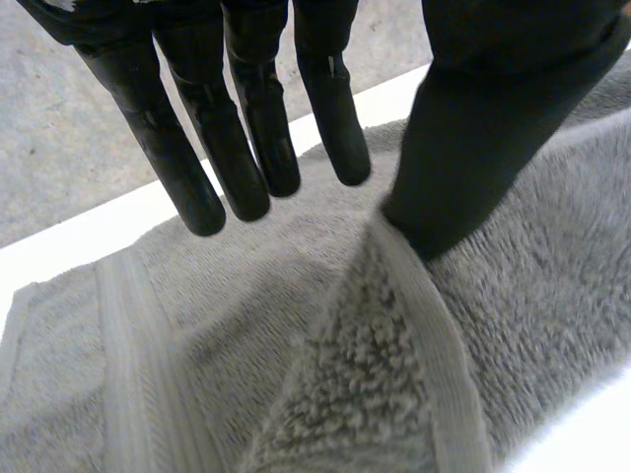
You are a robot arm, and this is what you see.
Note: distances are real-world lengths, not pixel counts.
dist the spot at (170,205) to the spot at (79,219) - 0.15 m
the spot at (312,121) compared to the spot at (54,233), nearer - The spot at (54,233)
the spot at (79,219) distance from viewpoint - 0.55 m
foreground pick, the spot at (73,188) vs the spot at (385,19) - The spot at (73,188)
